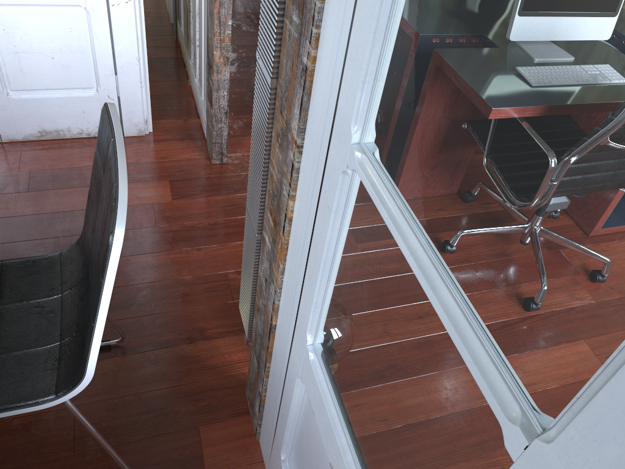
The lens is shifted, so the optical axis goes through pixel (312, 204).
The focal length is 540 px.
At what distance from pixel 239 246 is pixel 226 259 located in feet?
0.30

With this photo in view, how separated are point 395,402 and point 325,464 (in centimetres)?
42

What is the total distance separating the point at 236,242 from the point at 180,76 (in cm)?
134

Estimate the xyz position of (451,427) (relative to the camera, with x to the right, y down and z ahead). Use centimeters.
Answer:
(14, 23, 56)

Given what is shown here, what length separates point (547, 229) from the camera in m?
0.40

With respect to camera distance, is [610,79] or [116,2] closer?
[610,79]

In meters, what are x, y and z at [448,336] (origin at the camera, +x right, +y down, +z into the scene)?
(0.14, 0.13, 0.54)

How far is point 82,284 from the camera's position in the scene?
4.23ft

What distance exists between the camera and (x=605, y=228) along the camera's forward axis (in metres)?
0.35

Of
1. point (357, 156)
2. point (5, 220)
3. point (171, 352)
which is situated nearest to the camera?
point (357, 156)

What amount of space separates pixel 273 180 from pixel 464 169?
62 centimetres

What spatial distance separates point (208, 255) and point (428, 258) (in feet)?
5.34

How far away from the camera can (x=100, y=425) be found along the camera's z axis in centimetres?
155

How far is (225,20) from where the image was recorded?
6.82 ft

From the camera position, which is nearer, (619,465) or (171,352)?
(619,465)

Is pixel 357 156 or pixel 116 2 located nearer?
pixel 357 156

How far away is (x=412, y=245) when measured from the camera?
581 millimetres

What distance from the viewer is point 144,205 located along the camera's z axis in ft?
7.40

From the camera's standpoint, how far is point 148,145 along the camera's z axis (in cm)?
256

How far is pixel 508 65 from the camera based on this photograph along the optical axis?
1.37ft

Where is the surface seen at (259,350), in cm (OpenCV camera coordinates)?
(-14, 38, 140)

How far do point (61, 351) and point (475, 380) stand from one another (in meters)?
1.00

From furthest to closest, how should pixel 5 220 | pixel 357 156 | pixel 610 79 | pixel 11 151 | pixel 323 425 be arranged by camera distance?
1. pixel 11 151
2. pixel 5 220
3. pixel 323 425
4. pixel 357 156
5. pixel 610 79
